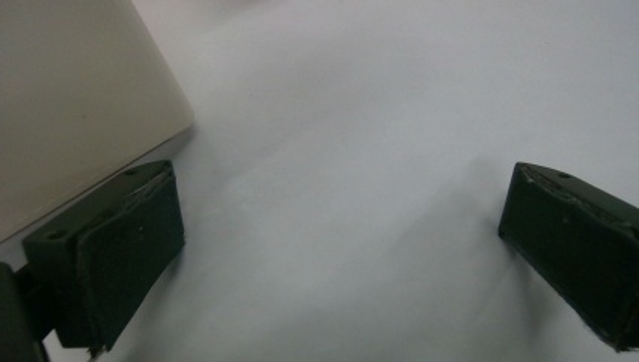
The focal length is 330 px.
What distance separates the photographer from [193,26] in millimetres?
126

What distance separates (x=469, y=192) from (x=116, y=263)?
95 millimetres

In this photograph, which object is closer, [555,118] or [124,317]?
[124,317]

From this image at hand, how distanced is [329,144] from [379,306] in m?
0.052

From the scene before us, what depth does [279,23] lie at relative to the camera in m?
0.128

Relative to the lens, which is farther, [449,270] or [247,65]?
[247,65]

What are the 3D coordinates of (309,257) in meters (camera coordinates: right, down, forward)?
(-0.003, 0.021, 0.093)

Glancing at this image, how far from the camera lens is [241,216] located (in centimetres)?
9.7

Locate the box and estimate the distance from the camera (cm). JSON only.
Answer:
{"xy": [76, 113], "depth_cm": 7.6}

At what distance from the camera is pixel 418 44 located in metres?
0.126

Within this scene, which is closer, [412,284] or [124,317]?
[124,317]

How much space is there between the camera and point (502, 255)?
9.4 cm

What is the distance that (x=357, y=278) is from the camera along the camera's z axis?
0.298ft

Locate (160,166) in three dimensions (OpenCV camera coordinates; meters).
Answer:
(-0.038, -0.004, 0.078)

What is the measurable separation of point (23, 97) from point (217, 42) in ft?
0.230

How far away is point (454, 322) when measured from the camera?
8.7 centimetres

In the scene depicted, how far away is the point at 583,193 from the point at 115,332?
9.6cm

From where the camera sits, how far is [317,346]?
8.4 centimetres
